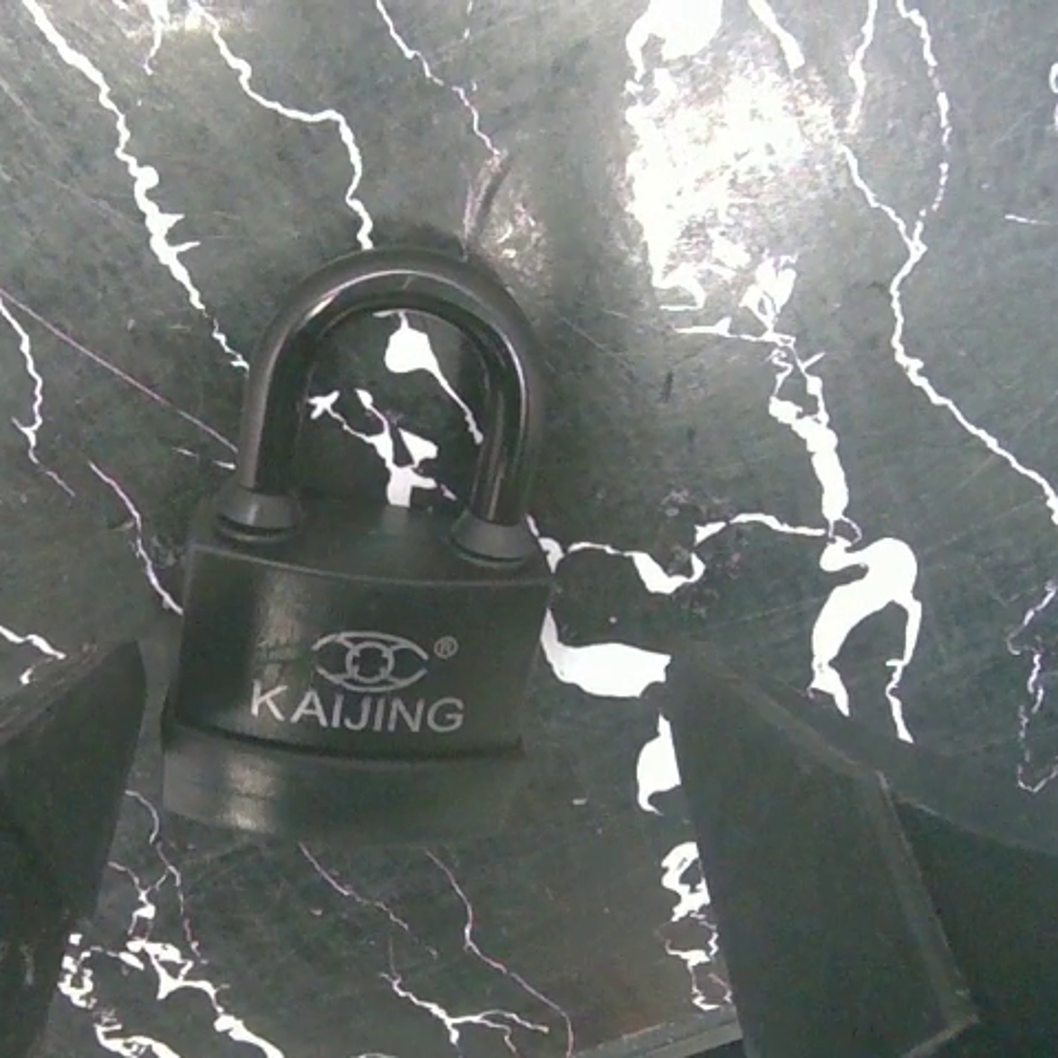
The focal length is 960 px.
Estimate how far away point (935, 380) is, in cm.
14.8
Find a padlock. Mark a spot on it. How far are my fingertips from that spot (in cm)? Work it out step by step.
Where the fingertips would meet: pixel (406, 661), depth ≈ 14.9 cm
Padlock: pixel (360, 605), depth ≈ 13.1 cm
Ahead = object depth - fingertip depth = 13.1 - 14.9 = -1.8 cm
Right of the fingertips ≈ -0.6 cm
Down from the fingertips ≈ -1.0 cm
Distance = √(ahead² + right² + down²) = √((-1.8)² + (-0.6)² + (-1.0)²) = 2.1 cm
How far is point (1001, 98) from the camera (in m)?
0.128
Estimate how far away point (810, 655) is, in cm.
17.3
